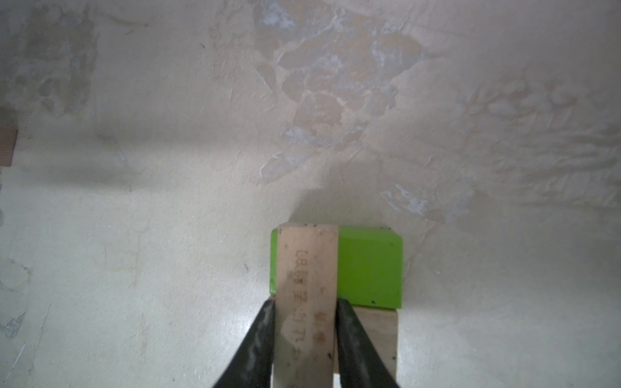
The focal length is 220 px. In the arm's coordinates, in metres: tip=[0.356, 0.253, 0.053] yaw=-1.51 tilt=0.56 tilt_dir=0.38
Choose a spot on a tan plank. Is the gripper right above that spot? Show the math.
Tan plank: at (308, 269)
Going straight down, the gripper lands at: (304, 315)
Gap right in the picture ≈ 0.003 m
Gap up in the picture ≈ 0.022 m
Picture right, in the arm's axes = (cos(yaw), sin(yaw)) = (cos(-1.51), sin(-1.51)) = (0.061, -0.998)
Picture up, in the arm's axes = (-sin(yaw), cos(yaw)) = (0.998, 0.061)
Move = gap right × picture right + gap up × picture up = 0.003 × (0.061, -0.998) + 0.022 × (0.998, 0.061) = (0.022, -0.002) m
Goal = tip + move = (0.356, 0.253) + (0.022, -0.002) = (0.378, 0.251) m
Length of the move = √(0.022² + (-0.002)²) = 0.022 m
Lined up (within 0.02 m)? 0.022 ≥ 0.02, so no
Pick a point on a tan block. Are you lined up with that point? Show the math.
Tan block: at (377, 332)
Going straight down, the gripper lands at: (304, 315)
Gap right in the picture ≈ 0.031 m
Gap up in the picture ≈ -0.007 m
Picture right, in the arm's axes = (cos(yaw), sin(yaw)) = (cos(-1.51), sin(-1.51)) = (0.061, -0.998)
Picture up, in the arm's axes = (-sin(yaw), cos(yaw)) = (0.998, 0.061)
Move = gap right × picture right + gap up × picture up = 0.031 × (0.061, -0.998) + (-0.007) × (0.998, 0.061) = (-0.005, -0.031) m
Goal = tip + move = (0.356, 0.253) + (-0.005, -0.031) = (0.351, 0.222) m
Length of the move = √((-0.005)² + (-0.031)²) = 0.031 m
Lined up (within 0.02 m)? 0.031 ≥ 0.02, so no
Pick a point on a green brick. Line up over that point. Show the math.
Green brick: at (369, 269)
Going straight down, the gripper lands at: (304, 315)
Gap right in the picture ≈ 0.028 m
Gap up in the picture ≈ 0.018 m
Picture right, in the arm's axes = (cos(yaw), sin(yaw)) = (cos(-1.51), sin(-1.51)) = (0.061, -0.998)
Picture up, in the arm's axes = (-sin(yaw), cos(yaw)) = (0.998, 0.061)
Move = gap right × picture right + gap up × picture up = 0.028 × (0.061, -0.998) + 0.018 × (0.998, 0.061) = (0.020, -0.027) m
Goal = tip + move = (0.356, 0.253) + (0.020, -0.027) = (0.376, 0.226) m
Length of the move = √(0.020² + (-0.027)²) = 0.034 m
Lined up before the move (within 0.02 m)? 0.034 ≥ 0.02, so no
